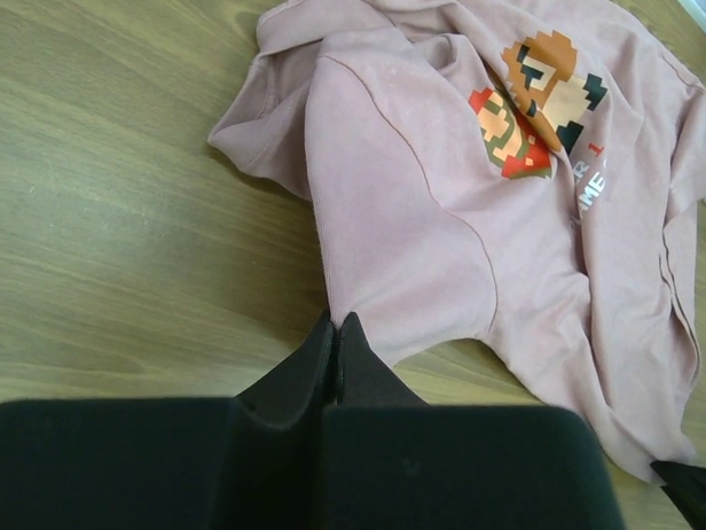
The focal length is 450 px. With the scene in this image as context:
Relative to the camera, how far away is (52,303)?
22.5 cm

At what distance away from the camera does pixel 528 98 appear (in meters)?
0.356

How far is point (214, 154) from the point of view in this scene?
263 mm

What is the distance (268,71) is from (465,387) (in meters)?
0.270

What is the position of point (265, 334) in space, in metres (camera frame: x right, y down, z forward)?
(-0.054, 0.043, 0.278)

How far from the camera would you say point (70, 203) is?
229mm

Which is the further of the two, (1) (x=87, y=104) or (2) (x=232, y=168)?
(2) (x=232, y=168)

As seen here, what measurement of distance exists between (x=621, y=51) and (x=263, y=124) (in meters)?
0.386

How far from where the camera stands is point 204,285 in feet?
0.854

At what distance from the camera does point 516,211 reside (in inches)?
13.71

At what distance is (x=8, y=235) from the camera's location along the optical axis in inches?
8.53

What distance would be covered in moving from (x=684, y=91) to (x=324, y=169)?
1.691 feet

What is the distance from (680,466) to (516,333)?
0.908ft

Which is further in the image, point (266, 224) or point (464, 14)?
point (464, 14)

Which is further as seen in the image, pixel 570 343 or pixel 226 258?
pixel 570 343

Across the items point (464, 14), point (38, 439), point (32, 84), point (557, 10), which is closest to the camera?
point (38, 439)

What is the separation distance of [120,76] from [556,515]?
27.7 cm

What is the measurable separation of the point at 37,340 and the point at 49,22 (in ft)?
0.521

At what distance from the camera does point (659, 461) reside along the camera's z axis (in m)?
0.465

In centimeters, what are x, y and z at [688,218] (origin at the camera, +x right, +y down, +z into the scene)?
(38.4, -5.3, 50.4)

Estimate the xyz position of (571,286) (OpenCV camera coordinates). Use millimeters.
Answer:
(194, 19, 395)

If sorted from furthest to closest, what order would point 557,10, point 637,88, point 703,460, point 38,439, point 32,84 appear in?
point 703,460, point 637,88, point 557,10, point 32,84, point 38,439

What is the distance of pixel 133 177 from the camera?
24.3 cm
